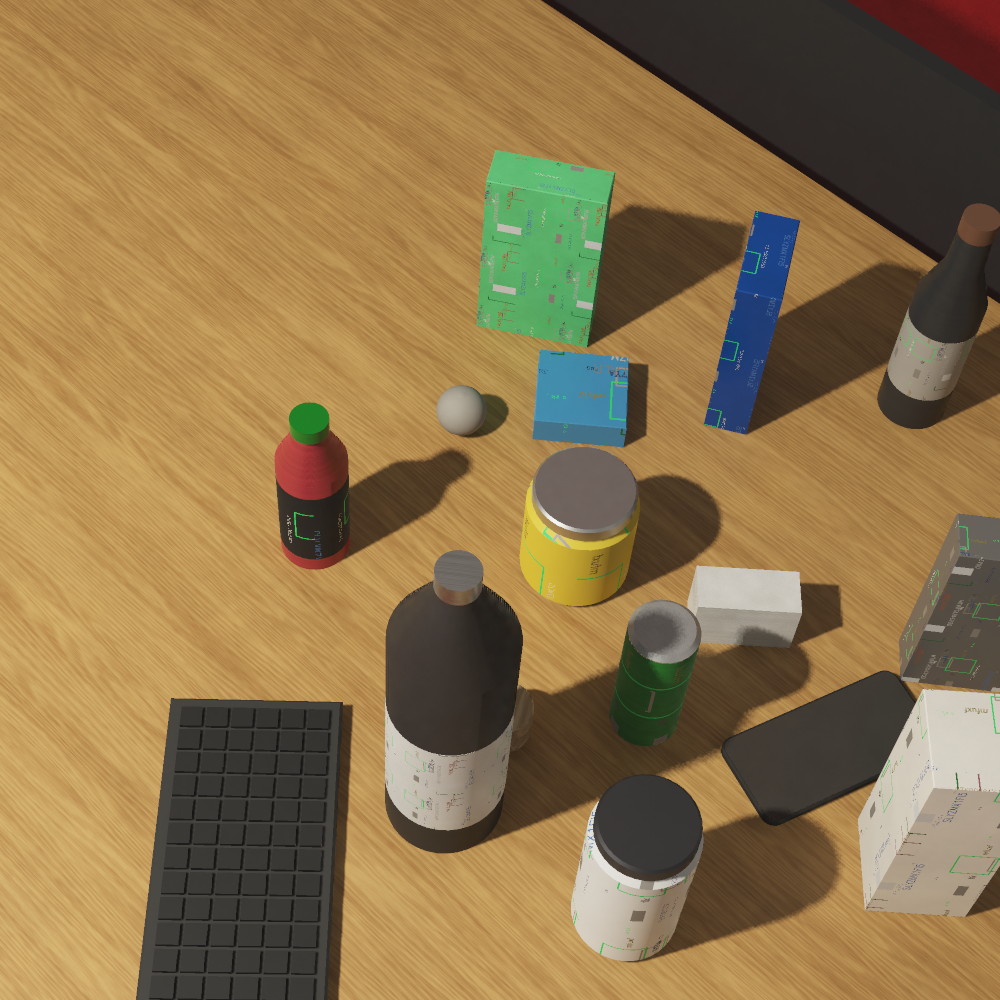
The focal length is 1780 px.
Query: Checking: how far is the block at column 746, row 605 from the box at column 935, row 809?
Result: about 27 centimeters
Query: Estimate the distance between the camera and the point at column 379, row 700.
Result: about 137 centimeters
Query: Estimate depth: the can at column 654, row 672.
Result: about 127 centimeters
Query: Where along the depth axis is the point at column 720, row 775, counting from the camera?
Result: about 135 centimeters
Query: For this image, determine the depth of the box at column 935, row 809.
Result: about 116 centimeters
Query: What is the depth value of the block at column 746, row 605?
Result: about 138 centimeters
Query: how far away is the point at column 650, row 955 from the camera in this shot
Result: about 126 centimeters
